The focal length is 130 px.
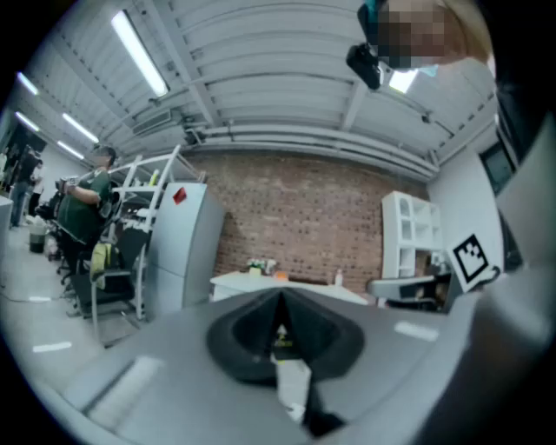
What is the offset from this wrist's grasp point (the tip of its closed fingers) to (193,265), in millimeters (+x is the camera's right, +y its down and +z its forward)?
(-783, 328, 923)

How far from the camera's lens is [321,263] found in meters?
1.44

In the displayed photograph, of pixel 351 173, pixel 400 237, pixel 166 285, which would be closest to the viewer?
pixel 166 285

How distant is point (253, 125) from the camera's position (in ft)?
4.65

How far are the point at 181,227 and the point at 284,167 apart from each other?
57.06 inches

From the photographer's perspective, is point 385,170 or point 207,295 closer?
point 207,295

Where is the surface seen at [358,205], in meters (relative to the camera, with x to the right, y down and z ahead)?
(1.047, -0.236, 1.572)

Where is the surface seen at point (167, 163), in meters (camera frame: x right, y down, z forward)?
(-1.350, -0.721, 1.218)

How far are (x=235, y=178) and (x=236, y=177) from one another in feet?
0.06

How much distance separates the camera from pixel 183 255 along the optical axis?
94.1 cm

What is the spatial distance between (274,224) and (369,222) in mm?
1246

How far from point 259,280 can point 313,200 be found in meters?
1.12

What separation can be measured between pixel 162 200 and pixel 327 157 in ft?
7.06

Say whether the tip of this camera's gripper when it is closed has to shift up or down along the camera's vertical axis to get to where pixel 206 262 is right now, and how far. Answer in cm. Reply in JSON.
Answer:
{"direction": "down", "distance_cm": 35.4}

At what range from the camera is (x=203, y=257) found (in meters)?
1.20

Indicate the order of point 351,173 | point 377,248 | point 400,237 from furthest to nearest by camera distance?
point 351,173, point 377,248, point 400,237

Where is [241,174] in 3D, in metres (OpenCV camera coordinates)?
(-0.539, -0.698, 1.754)

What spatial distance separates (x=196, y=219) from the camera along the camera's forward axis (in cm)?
101.9

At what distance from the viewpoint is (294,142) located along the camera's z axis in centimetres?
165.8

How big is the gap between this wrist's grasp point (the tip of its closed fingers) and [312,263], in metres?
1.45

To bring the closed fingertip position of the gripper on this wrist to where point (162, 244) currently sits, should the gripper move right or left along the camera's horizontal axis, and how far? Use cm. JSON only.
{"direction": "left", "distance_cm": 107.1}

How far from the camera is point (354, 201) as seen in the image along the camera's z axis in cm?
158.7

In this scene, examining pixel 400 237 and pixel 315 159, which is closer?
pixel 400 237

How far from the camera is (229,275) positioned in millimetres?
1125

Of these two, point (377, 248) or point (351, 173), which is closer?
point (377, 248)

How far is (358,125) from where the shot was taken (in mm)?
1509

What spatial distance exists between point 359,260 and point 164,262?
2.06 metres
